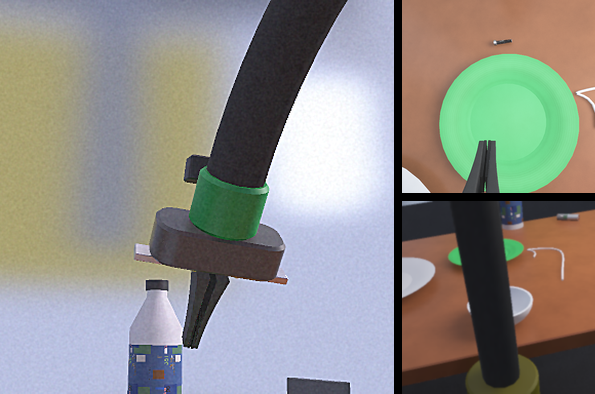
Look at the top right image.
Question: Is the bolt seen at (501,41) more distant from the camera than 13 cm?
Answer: yes

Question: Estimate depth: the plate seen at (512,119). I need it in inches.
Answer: around 10.3 in

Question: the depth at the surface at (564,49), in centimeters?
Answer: around 26.7 cm

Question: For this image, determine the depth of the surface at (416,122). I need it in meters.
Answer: around 0.285 m

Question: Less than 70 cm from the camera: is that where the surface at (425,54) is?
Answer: yes

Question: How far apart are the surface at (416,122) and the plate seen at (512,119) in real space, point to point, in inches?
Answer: around 5.8 in

